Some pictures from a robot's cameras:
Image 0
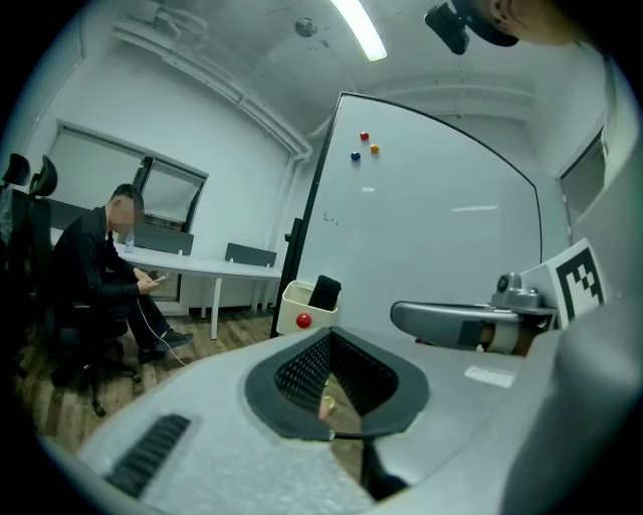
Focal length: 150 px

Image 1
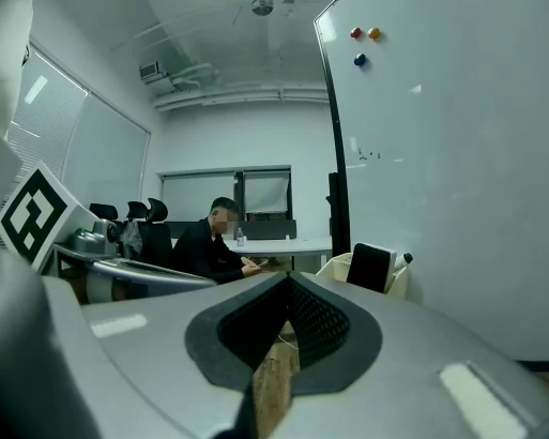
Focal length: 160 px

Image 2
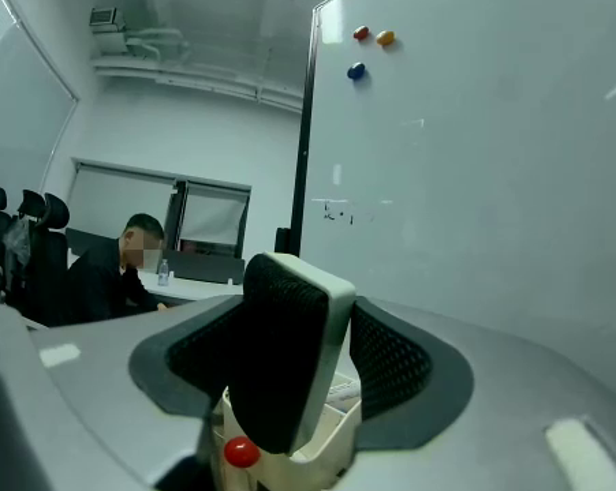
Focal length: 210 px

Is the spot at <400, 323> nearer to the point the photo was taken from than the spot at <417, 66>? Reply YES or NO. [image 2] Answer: YES
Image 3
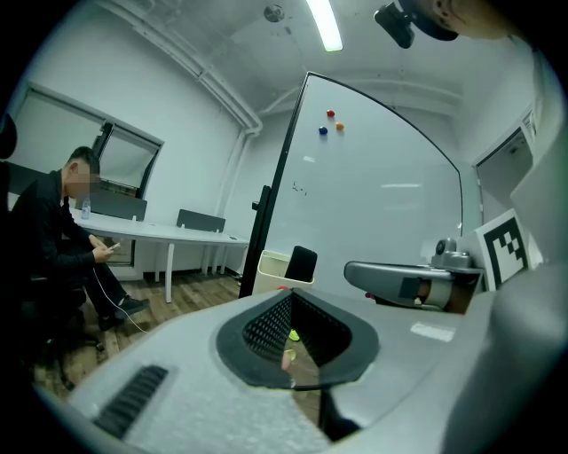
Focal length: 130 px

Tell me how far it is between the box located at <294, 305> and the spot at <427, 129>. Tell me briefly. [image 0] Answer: Estimated: 72.9 centimetres.
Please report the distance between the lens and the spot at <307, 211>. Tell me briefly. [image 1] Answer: It's roughly 216.0 centimetres from the lens.
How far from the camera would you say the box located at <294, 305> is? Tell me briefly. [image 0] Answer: It's about 29.8 centimetres away.
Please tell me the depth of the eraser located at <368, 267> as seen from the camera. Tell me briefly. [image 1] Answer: Somewhere near 18.1 centimetres.
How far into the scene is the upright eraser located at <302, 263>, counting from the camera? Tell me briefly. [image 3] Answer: 26.8 centimetres or so.
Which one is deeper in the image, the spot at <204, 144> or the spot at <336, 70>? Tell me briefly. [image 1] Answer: I think the spot at <204, 144>.
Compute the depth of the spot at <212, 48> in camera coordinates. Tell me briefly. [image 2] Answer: It's about 154.1 centimetres away.
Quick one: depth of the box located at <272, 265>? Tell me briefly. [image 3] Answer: 29.4 centimetres.
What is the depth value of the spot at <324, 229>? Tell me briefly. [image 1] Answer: 215.0 centimetres or so.
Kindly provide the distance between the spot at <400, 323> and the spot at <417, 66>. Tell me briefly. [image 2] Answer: The distance is about 28.3 centimetres.
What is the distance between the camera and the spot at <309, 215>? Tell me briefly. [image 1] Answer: Estimated at 215.9 centimetres.
